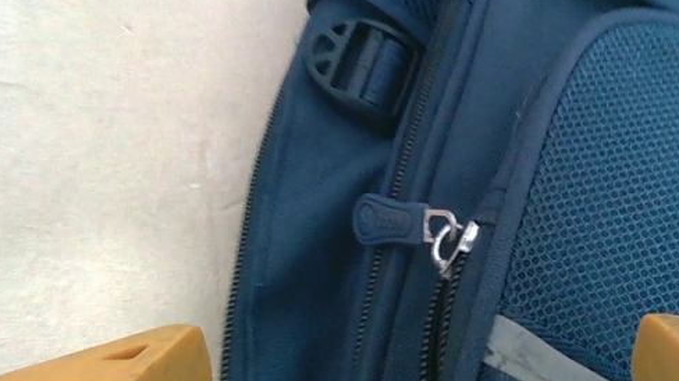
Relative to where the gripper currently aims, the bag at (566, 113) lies 3.7 centimeters to the right and 2.1 centimeters up.
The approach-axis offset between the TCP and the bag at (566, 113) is 5.4 centimeters.
